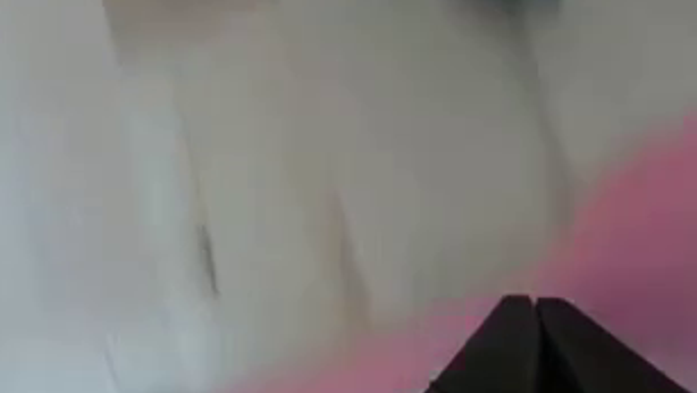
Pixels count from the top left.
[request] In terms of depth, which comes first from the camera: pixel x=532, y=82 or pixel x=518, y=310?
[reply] pixel x=518, y=310
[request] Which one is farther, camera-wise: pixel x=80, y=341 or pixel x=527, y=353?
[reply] pixel x=80, y=341
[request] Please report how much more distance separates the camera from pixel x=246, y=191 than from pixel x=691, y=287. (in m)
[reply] 0.046
